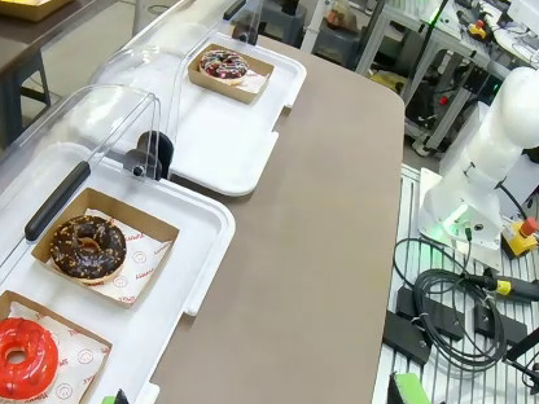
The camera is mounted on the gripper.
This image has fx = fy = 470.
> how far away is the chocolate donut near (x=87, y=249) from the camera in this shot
around 55.8 cm
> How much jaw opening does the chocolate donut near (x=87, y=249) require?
around 9.2 cm
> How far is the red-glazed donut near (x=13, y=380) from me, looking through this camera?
around 43.6 cm
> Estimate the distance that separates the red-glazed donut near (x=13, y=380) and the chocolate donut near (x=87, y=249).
around 18.8 cm
